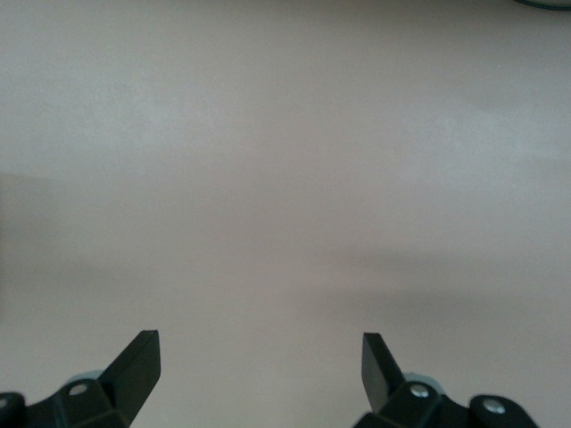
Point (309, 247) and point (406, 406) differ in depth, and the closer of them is point (406, 406).
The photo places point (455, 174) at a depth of 56.5cm.
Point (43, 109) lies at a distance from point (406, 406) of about 64.2cm.
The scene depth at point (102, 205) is 55.4cm.
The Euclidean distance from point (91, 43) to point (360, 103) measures 42.7cm.
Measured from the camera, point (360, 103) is 54.7cm away.
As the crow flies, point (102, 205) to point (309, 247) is 34.3cm.
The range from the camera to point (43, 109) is 53.4cm.
